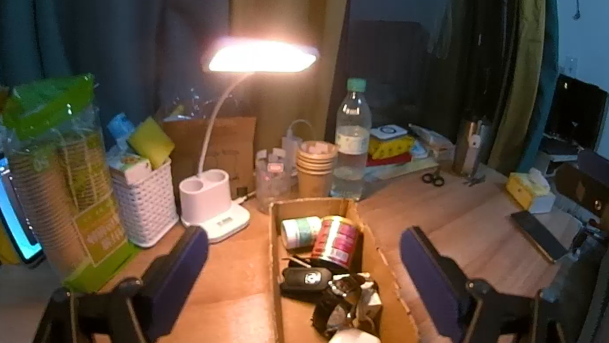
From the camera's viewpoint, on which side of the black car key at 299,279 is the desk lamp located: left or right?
left

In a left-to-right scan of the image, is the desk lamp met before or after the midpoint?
before

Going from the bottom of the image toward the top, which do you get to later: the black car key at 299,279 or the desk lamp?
the desk lamp

